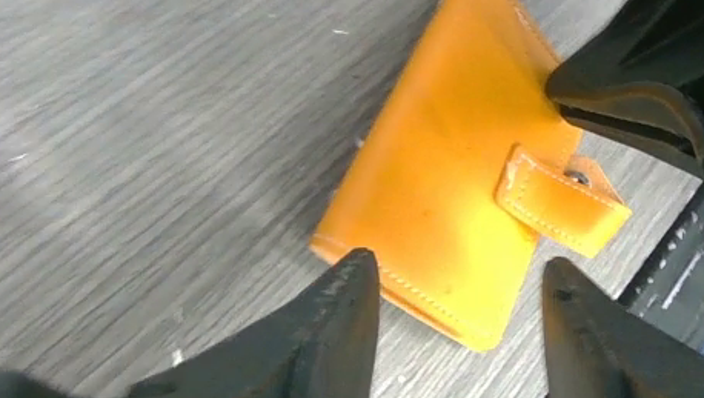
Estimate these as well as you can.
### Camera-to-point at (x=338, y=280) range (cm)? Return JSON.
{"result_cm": 12.6}

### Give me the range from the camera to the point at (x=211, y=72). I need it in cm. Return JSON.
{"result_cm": 18.1}

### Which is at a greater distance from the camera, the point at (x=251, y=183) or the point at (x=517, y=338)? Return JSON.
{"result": "point at (x=517, y=338)"}

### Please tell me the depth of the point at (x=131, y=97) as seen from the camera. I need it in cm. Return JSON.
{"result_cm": 17.2}

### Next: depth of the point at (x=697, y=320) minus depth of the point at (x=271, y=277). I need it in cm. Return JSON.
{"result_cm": 10.9}

